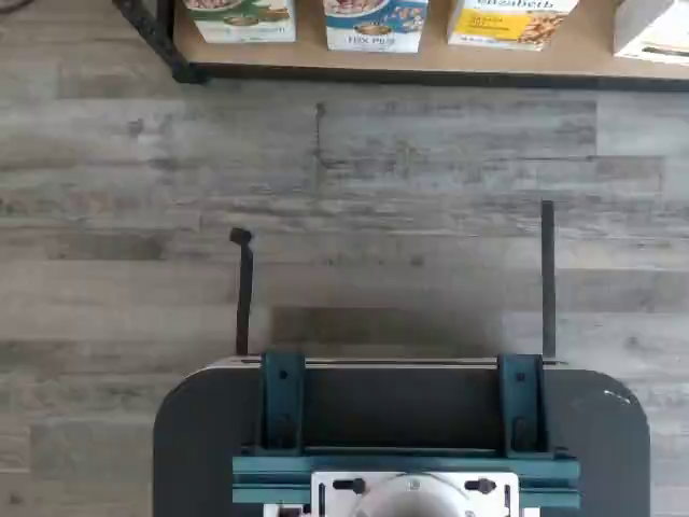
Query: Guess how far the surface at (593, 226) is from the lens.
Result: ~96.8 cm.
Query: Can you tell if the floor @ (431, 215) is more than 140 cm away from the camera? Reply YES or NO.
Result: NO.
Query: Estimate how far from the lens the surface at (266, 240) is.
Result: ~99.4 cm.
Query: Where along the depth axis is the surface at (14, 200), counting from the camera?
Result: ~101.1 cm.
